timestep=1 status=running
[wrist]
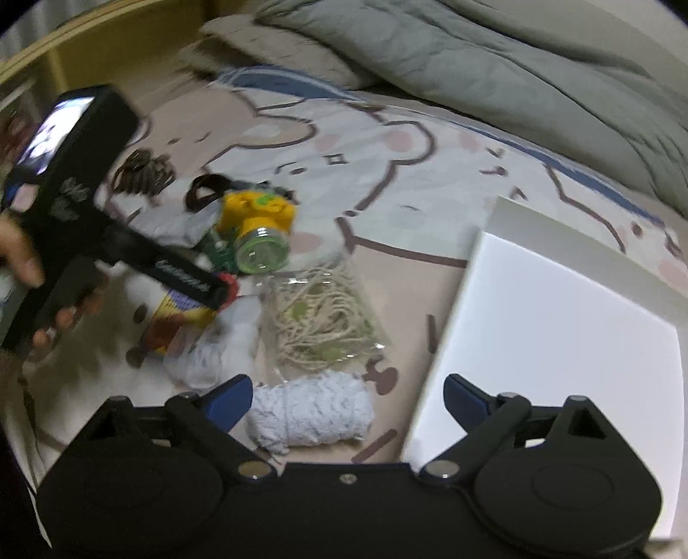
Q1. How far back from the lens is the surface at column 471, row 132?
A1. 0.406 metres from the camera.

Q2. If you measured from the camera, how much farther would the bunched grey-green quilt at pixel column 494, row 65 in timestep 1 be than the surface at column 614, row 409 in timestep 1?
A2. Just about 0.278 metres.

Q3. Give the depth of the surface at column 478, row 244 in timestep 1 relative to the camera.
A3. Maybe 0.282 metres.

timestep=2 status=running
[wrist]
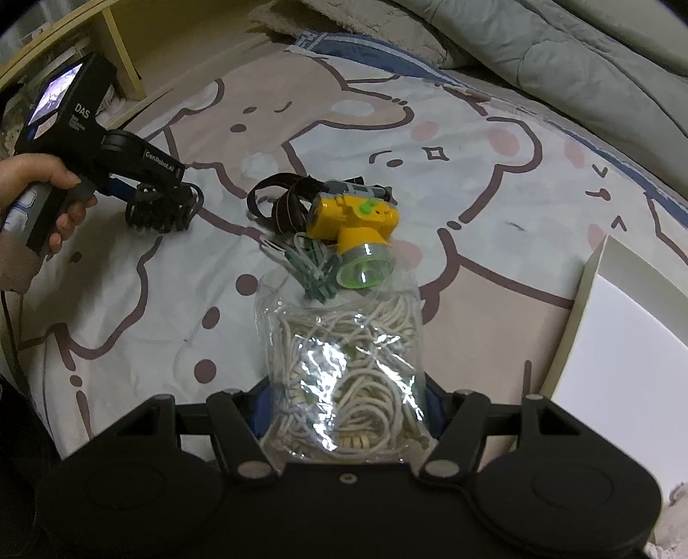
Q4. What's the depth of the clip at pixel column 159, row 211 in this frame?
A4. Roughly 0.270 metres.

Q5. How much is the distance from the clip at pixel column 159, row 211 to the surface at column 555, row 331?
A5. About 0.386 metres apart.

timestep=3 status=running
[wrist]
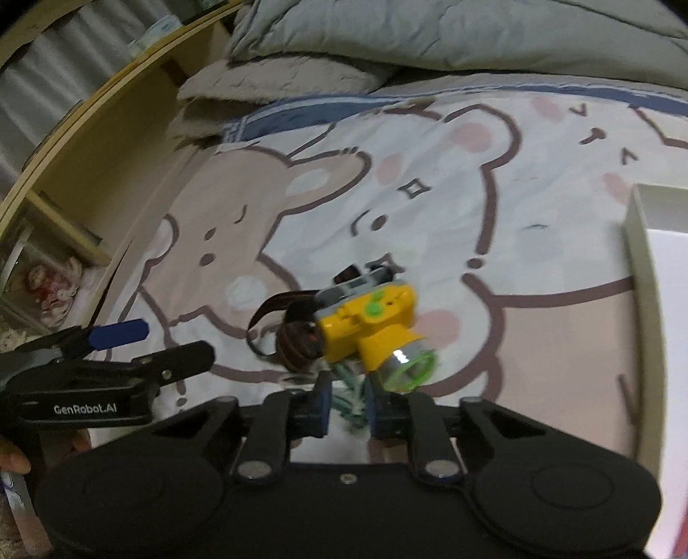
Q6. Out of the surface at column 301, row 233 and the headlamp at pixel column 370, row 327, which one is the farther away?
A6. It's the surface at column 301, row 233.

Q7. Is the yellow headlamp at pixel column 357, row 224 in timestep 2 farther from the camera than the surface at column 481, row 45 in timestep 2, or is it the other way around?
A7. Farther: the surface at column 481, row 45 in timestep 2

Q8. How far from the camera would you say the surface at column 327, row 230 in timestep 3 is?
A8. Somewhere near 0.335 metres.

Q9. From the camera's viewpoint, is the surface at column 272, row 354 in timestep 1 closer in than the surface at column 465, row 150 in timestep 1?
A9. yes

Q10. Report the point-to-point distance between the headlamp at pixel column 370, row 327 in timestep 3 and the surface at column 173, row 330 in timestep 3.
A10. My estimate is 0.274 metres.

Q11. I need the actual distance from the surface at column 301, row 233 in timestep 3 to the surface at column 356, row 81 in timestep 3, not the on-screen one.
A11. approx 0.351 metres

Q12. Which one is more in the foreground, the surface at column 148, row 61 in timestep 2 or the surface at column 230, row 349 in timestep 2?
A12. The surface at column 230, row 349 in timestep 2, I think.

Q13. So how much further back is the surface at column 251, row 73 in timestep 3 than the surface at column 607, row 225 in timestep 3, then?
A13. Approximately 0.267 metres.

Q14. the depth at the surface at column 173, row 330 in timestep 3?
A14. 0.348 metres from the camera.

